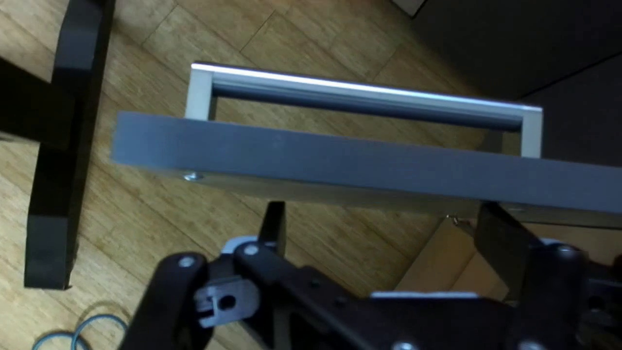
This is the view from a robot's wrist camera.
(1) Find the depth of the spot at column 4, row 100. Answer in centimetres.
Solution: 55.9
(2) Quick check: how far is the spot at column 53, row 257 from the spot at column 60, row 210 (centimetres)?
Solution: 9.7
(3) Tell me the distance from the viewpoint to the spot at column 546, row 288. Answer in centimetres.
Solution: 9.0
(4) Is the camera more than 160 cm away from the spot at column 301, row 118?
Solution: nope
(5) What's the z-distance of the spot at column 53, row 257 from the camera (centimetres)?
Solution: 73.8
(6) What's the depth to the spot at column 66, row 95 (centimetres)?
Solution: 71.5
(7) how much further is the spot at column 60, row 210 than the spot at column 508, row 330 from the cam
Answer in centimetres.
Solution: 67.1
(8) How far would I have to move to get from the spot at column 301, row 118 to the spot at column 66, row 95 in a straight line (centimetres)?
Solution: 48.6
